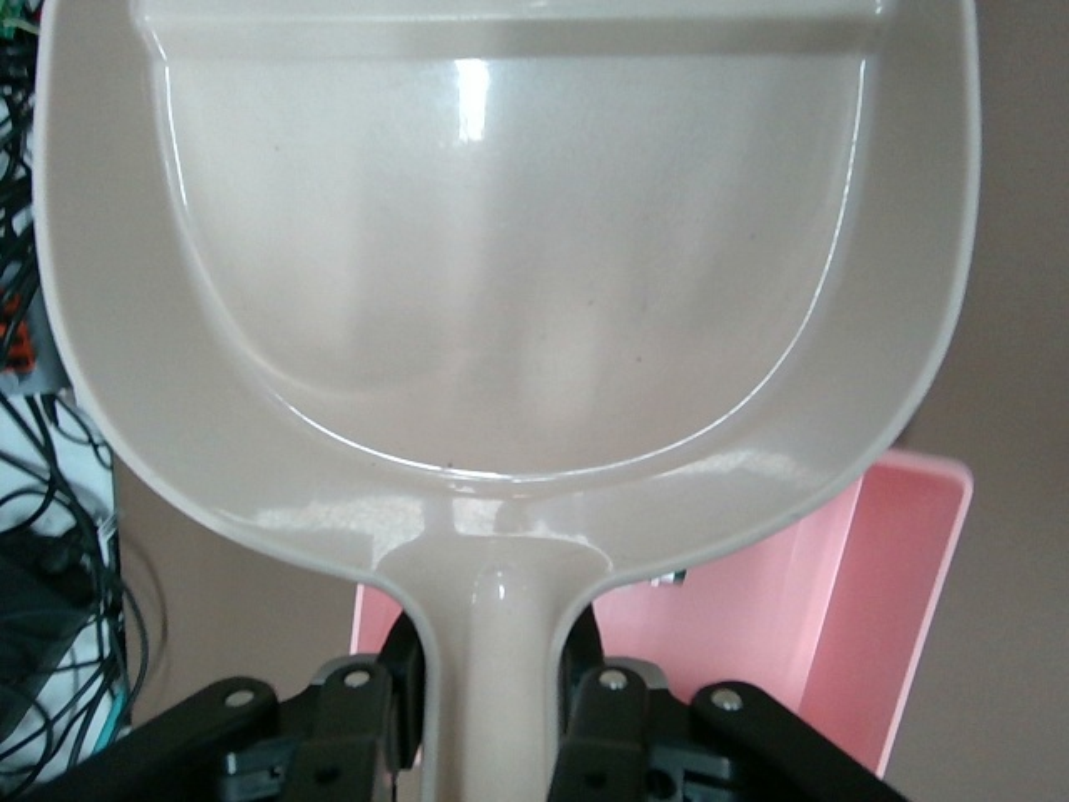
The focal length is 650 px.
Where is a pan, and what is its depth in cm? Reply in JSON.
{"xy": [503, 269], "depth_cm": 19.3}
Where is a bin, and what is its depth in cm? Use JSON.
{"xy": [837, 617], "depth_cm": 43.2}
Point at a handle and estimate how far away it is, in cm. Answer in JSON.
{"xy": [491, 670], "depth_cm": 12.9}
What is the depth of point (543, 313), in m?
0.194
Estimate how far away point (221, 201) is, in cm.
19.2
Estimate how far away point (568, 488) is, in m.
0.179
